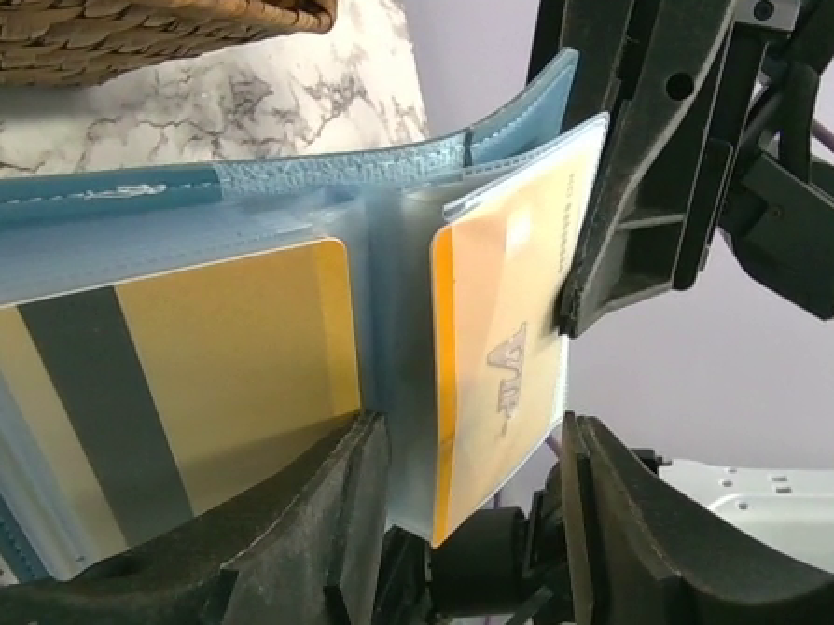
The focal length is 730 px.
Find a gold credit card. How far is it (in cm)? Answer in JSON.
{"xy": [174, 387], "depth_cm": 11.6}
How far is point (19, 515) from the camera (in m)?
0.11
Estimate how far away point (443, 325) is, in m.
0.14
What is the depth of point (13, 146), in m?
0.19
